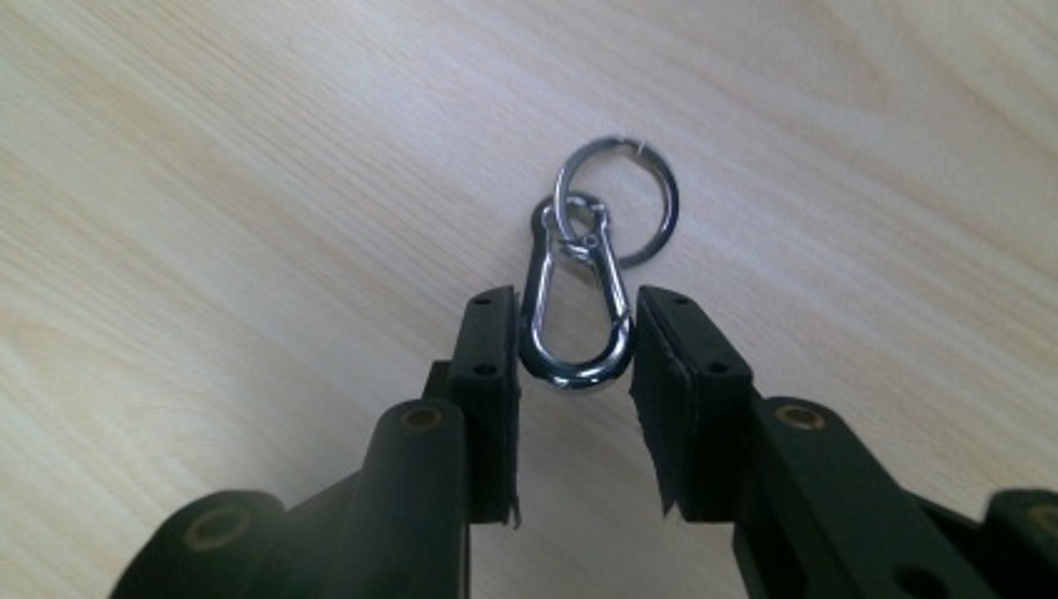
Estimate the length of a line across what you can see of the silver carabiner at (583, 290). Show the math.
True size ~ 1.9 cm
Opposite edges: (525, 290), (625, 290)
Size in the image = 625 - 525 = 100 px
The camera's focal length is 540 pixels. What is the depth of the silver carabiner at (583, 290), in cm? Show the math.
Distance = focal length * true size / size in the image = 540 * 1.9 / 100 = 10.3 cm
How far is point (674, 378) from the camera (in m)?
0.081
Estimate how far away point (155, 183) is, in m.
0.134
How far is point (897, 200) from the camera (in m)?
0.127
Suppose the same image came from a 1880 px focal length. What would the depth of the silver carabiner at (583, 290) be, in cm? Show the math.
Distance = focal length * true size / size in the image = 1880 * 1.9 / 100 = 35.7 cm
